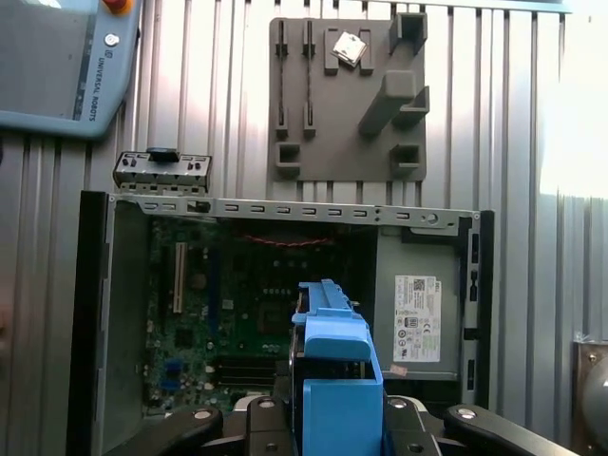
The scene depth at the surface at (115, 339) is 34 cm.
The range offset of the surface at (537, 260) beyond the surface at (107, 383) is 19 cm.
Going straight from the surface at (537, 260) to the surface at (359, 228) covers 30 cm.
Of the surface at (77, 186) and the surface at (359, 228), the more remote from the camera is the surface at (77, 186).
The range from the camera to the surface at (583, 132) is 52 cm.
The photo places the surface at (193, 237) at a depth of 47 cm.
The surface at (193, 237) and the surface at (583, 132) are 55 cm apart.
